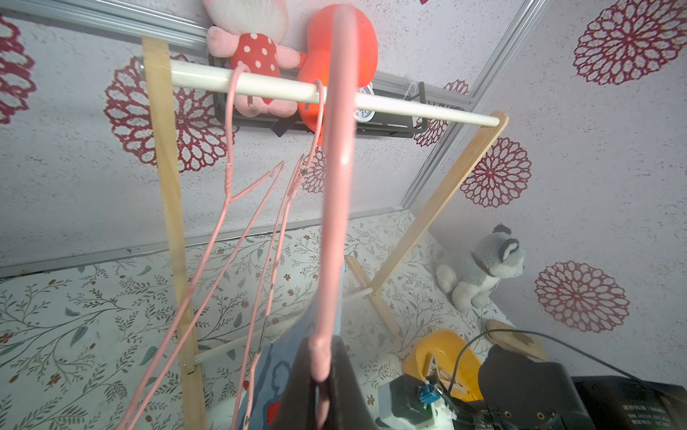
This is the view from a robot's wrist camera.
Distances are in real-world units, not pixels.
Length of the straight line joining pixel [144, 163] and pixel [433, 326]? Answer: Approx. 0.721 metres.
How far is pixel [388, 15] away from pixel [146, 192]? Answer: Approx. 0.582 metres.
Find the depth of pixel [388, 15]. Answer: Approx. 0.480 metres.
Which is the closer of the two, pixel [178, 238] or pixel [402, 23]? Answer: Pixel [178, 238].
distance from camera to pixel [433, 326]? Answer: Approx. 0.610 metres.
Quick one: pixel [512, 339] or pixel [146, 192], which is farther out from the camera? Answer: Pixel [512, 339].
